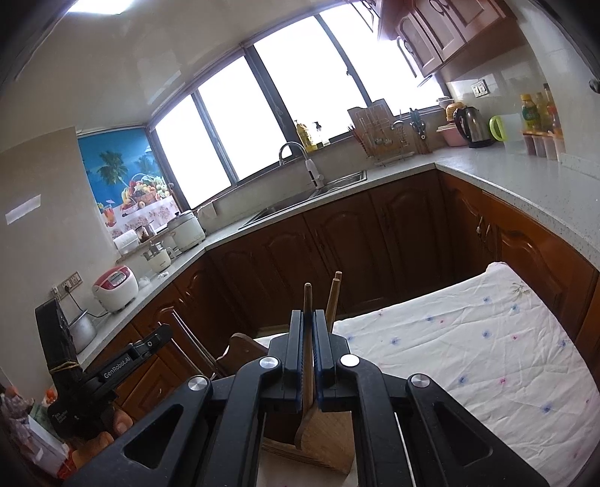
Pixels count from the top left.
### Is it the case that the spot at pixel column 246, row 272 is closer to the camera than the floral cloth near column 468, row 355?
no

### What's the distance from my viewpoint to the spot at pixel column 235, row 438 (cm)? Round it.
4 cm

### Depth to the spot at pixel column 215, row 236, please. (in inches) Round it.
61 in

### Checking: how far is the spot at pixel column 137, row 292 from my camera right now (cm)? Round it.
102 cm

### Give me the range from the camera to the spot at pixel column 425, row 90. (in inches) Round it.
46 in

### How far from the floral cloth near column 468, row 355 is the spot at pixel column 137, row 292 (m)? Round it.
1.38 m

